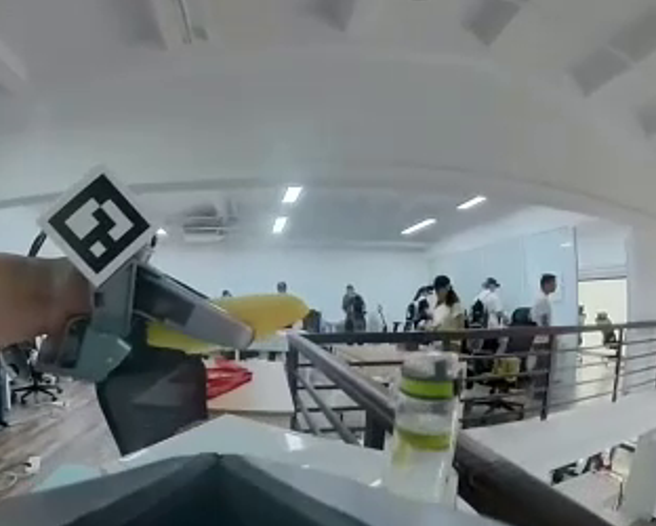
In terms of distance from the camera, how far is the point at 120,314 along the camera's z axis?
0.609 feet

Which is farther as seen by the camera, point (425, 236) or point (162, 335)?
point (425, 236)

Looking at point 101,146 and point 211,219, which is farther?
point 211,219

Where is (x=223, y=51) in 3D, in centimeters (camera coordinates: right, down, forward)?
(-74.0, -175.5, 227.7)

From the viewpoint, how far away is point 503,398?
312.2 centimetres

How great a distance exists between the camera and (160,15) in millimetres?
1775

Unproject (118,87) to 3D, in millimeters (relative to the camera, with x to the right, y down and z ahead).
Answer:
(-1577, -1490, 2035)

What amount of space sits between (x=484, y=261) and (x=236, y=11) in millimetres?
5697

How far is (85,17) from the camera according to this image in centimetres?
159.9

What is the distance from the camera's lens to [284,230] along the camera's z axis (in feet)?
17.700

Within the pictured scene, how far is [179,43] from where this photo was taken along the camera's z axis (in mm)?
2108

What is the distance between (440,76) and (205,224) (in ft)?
12.781

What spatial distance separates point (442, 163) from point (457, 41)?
129.0cm

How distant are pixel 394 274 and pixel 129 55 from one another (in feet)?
17.633

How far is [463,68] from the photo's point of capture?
114.03 inches

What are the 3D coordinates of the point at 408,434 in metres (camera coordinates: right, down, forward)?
(0.091, 0.173, 0.313)

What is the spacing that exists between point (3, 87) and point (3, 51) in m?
0.487

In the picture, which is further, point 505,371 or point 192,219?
point 192,219

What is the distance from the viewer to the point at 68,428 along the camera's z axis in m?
2.056

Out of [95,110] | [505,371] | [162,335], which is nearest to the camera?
[162,335]

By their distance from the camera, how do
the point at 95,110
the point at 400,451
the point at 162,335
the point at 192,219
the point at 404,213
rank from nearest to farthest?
the point at 162,335 → the point at 400,451 → the point at 95,110 → the point at 192,219 → the point at 404,213

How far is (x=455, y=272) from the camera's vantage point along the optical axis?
6615 mm

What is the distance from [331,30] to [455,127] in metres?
1.329
